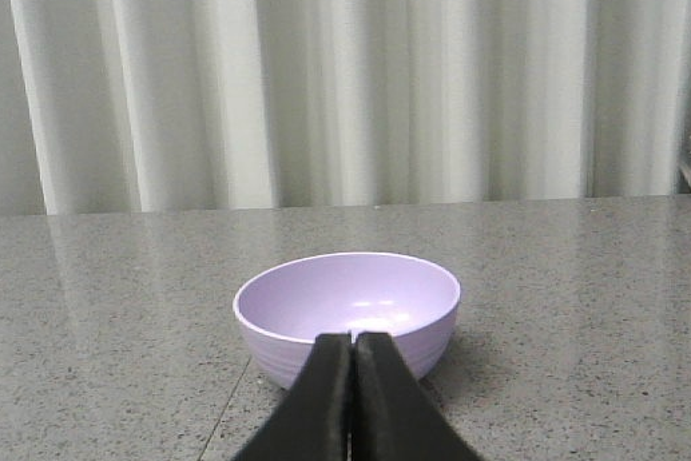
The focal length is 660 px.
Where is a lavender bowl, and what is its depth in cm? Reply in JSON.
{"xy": [353, 293], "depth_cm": 44.4}
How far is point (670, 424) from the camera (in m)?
0.342
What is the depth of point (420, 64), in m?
0.768
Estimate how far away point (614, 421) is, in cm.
34.7
